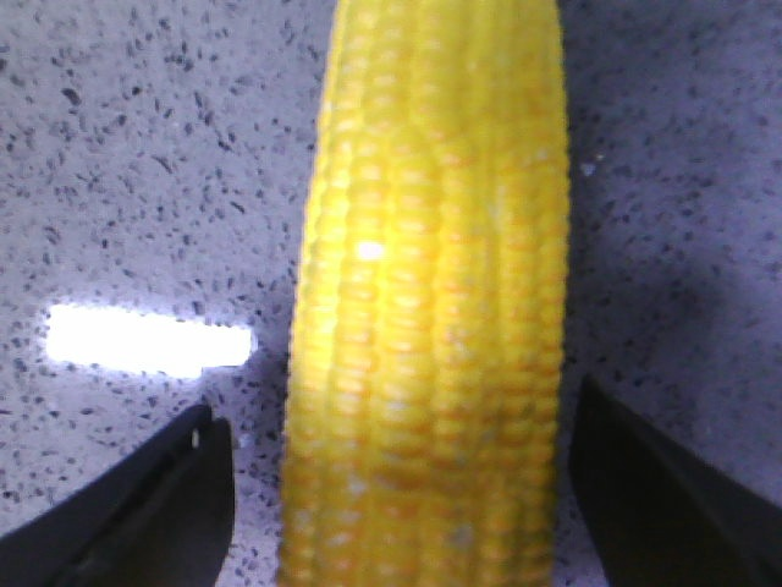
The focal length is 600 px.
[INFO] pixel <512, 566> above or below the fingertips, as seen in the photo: below
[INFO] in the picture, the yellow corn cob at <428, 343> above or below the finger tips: above
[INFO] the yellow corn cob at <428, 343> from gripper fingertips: 0.037m
